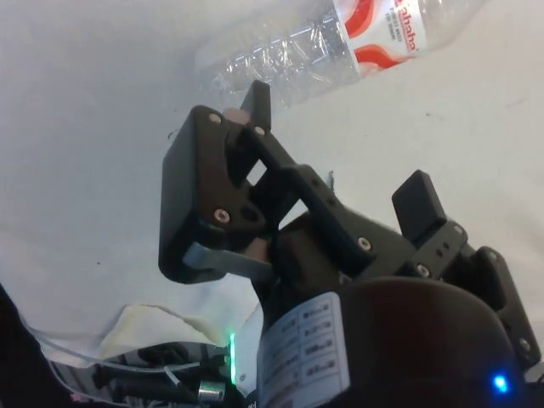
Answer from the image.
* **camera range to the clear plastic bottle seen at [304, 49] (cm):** 34.8
